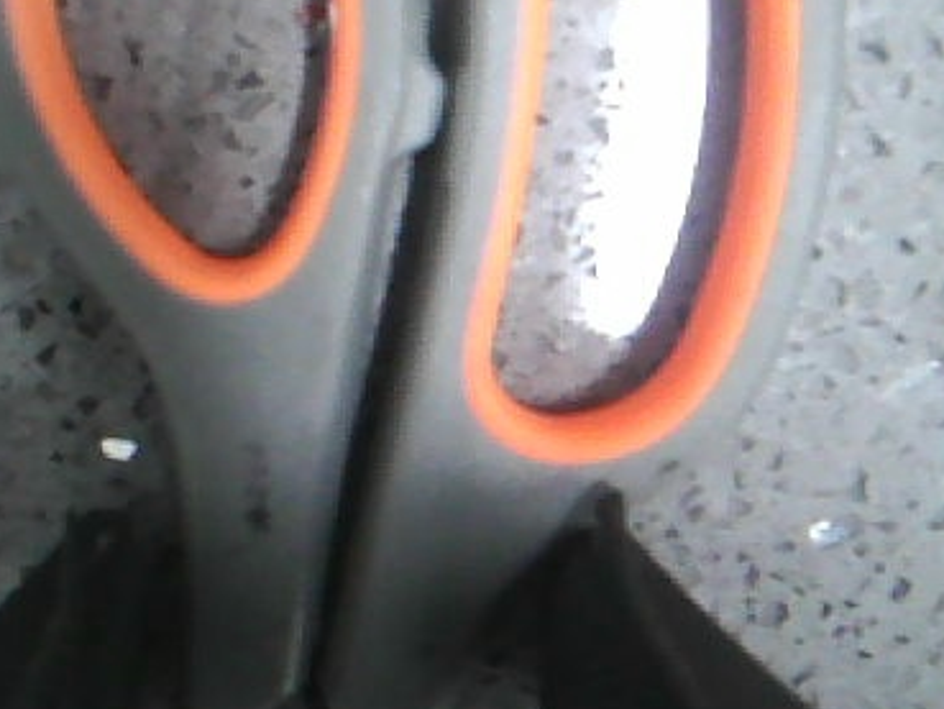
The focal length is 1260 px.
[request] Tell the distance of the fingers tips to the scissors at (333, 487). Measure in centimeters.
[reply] 1.1
